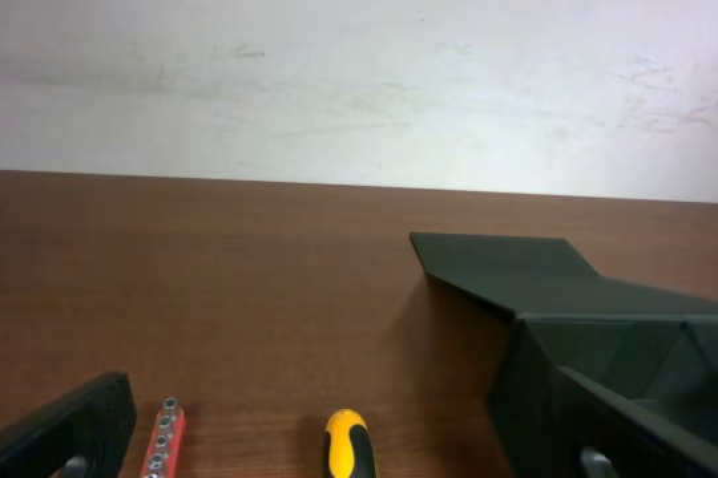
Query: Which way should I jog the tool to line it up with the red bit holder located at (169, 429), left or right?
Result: left
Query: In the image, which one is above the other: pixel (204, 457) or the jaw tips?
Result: the jaw tips
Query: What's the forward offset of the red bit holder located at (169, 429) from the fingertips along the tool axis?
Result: about 10.8 centimetres
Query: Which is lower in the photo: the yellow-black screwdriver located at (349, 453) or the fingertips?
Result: the yellow-black screwdriver located at (349, 453)
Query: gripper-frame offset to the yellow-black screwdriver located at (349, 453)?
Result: 0.5 centimetres to the right / 13.6 centimetres down / 8.9 centimetres forward
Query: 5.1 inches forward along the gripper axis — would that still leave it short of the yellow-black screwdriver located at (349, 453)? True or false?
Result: false
